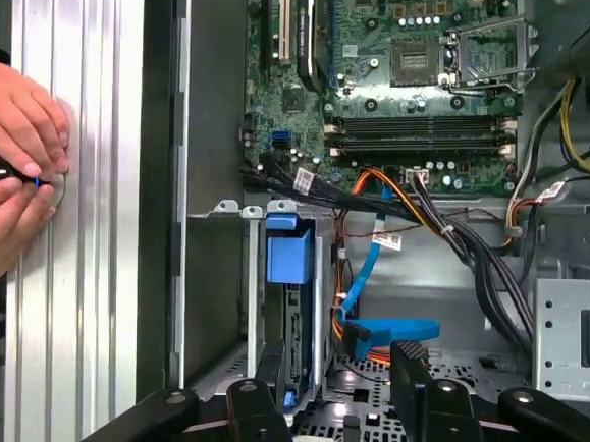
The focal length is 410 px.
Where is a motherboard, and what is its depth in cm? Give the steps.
Pixel: (382, 64)
Edges: (247, 75), (517, 75)
Size in the image = 517 - 247 = 270 px
Actual size ≈ 24.1 cm
Depth = focal length * actual size / size in the image = 410 * 24.1 / 270 = 36.6 cm
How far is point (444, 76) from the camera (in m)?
0.36
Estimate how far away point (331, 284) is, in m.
0.29
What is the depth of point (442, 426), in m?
0.09
